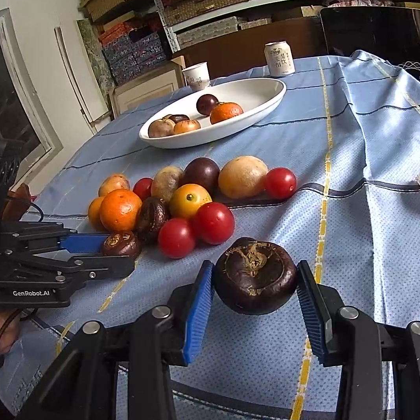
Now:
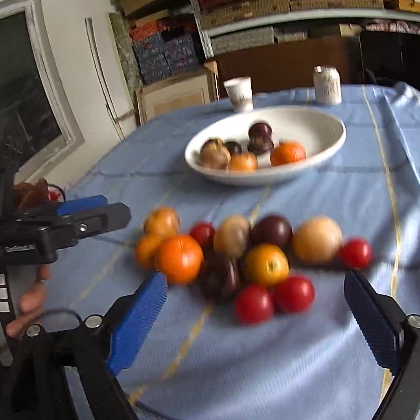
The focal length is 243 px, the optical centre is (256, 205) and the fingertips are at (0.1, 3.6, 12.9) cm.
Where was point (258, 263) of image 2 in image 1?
[178, 197]
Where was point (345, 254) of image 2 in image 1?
[267, 183]
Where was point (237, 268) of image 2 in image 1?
[165, 208]
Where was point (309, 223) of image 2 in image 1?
[233, 161]
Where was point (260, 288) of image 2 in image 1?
[180, 220]
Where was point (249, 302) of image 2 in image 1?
[169, 233]
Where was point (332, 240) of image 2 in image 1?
[255, 173]
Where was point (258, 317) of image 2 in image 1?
[178, 247]
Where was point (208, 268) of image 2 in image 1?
[141, 212]
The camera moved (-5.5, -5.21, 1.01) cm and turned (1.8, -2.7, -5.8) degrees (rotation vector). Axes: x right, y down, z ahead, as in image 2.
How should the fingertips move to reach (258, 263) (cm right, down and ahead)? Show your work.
Same point in image 1: (178, 197)
Lens distortion: small
With the camera's turn undone = (178, 197) rotated by (-1.8, 2.7, 5.8) degrees = (191, 198)
Disparity in x = 191 − 258 = -67 px
Pixels from centre = 191 − 256 = -65 px
Depth = (focal length × move right − pixels from centre × move ahead) ÷ disparity = (243 × (-5.5) − (-65) × 1.01) ÷ (-67) = (-1336.5 − (-65.65)) ÷ (-67) = -1270.85 ÷ (-67) = 19.0 cm
Right of the camera = (x − centre x) × depth ÷ focal length = (258 − 256) × 19.0 ÷ 243 = 0.2 cm
Down from the camera = (y − centre y) × depth ÷ focal length = (263 − 205) × 19.0 ÷ 243 = 4.5 cm
Offset = (right, down, depth) − fingertips = (0.2, 4.5, 19.0) − (0.1, 3.6, 12.9) = (0.1, 0.9, 6.1) cm
Would closing now pinch that exact spot? no
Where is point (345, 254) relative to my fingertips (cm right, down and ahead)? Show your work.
Same point in image 1: (267, 183)
Lens distortion: too large to triangulate
Depth by eye ≈ 19.3 cm
Right of the camera ≈ 7.5 cm
Down from the camera ≈ 4.1 cm
Offset = (right, down, depth) − fingertips = (7.5, 4.1, 19.3) − (0.1, 3.6, 12.9) = (7.4, 0.5, 6.4) cm
Would closing now pinch that exact spot? no
